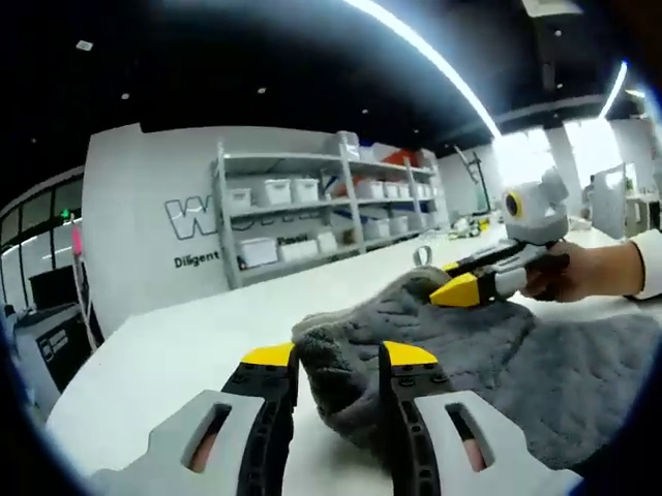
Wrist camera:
Where in the image do you see the white table, and how far from the camera (in centimeters)? -> (176, 351), 26 centimetres
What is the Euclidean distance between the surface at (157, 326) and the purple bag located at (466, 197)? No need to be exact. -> I can't tell, because I don't see any purple bag.
Where in the image can you see the lettered wall? -> (155, 222)
